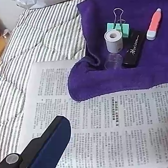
* **the pink pen at (154, 23) depth from viewpoint:** 13.0 inches
* **the green binder clip at (119, 26) range from camera:** 13.2 inches
* **the black tube at (133, 49) depth estimate:** 12.1 inches
* **depth to pixel (134, 116):** 10.4 inches
* **pixel (115, 53) → the green binder clip at (119, 26) length:** 2.5 inches
* **measured depth of the newspaper at (146, 160):** 8.8 inches
